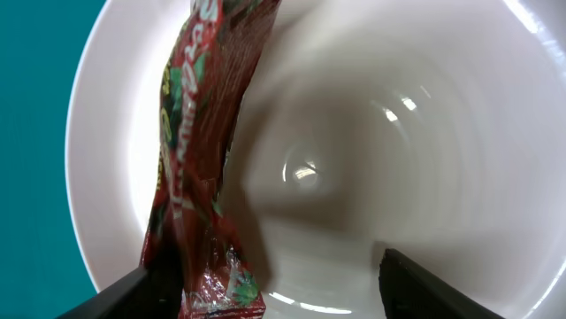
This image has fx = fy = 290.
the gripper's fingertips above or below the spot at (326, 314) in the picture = above
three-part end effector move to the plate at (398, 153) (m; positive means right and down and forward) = +0.040, -0.032, +0.017
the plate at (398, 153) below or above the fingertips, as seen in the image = above
